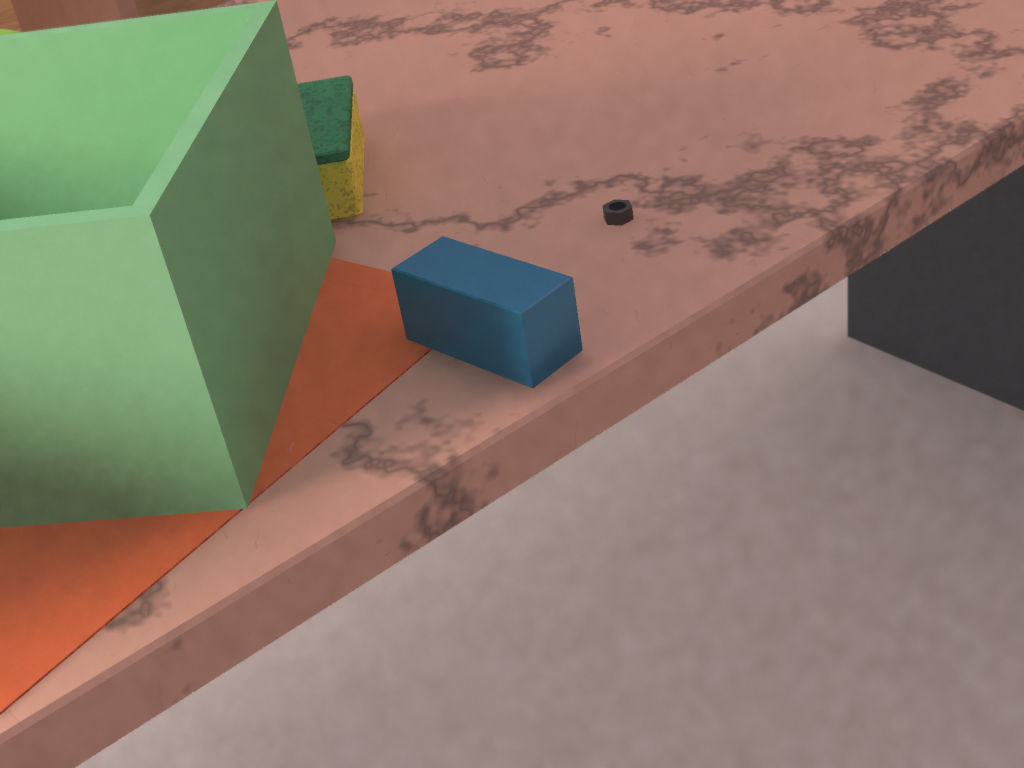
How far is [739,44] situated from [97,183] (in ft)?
1.244

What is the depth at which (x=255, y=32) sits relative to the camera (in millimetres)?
547

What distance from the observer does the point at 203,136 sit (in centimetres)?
47.0

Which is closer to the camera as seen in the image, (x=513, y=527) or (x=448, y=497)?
(x=448, y=497)

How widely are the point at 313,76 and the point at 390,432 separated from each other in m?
0.400

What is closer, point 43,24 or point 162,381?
point 162,381

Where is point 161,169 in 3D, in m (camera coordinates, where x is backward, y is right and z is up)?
(-0.443, -0.117, 0.072)

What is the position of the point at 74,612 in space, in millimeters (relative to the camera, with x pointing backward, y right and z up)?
(-449, -148, -77)

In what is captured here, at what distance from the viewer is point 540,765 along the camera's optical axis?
1227mm

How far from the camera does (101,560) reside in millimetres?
470

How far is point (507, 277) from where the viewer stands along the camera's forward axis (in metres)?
0.522

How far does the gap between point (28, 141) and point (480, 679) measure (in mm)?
841

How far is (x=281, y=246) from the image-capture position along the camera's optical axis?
21.79 inches

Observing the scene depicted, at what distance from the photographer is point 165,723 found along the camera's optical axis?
1338 mm

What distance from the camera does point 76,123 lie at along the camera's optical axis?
608 millimetres

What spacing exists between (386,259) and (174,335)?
0.197 metres
